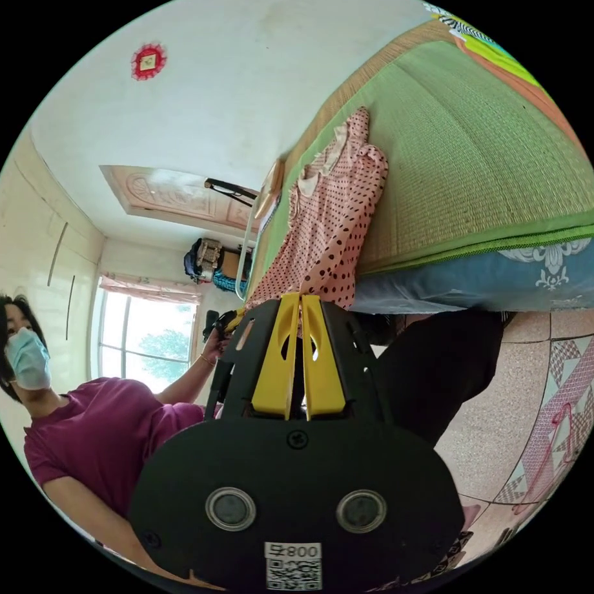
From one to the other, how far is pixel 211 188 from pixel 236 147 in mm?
604

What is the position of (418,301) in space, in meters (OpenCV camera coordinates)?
(0.239, 0.007, 0.310)

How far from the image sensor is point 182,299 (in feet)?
9.869

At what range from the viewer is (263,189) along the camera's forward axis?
1385 millimetres

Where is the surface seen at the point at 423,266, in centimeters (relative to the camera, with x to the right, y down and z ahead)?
(18.4, -4.4, 22.3)

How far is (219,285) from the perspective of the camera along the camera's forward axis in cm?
316.8

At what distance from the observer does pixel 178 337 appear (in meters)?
3.166

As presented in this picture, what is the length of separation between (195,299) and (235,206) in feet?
6.648

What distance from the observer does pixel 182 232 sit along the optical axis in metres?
2.404

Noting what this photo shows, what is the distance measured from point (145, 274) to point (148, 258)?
0.314 m

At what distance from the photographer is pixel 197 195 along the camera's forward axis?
171.0 cm

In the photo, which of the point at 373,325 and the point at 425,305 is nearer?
the point at 425,305

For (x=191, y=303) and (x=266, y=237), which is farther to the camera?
(x=191, y=303)

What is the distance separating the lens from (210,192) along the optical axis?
1.677 metres

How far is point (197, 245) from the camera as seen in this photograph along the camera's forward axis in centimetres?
246.9

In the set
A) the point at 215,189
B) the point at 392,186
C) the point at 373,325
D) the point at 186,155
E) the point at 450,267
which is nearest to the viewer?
the point at 450,267

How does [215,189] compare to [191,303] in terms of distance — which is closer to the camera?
[215,189]

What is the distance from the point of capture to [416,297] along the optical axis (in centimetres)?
29.3

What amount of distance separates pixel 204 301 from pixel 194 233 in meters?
1.345

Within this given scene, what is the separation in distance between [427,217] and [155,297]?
3.827 m

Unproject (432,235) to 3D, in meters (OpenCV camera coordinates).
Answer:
(0.191, -0.087, 0.206)

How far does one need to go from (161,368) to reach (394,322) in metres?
4.230

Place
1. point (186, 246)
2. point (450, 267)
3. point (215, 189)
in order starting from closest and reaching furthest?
point (450, 267) < point (215, 189) < point (186, 246)
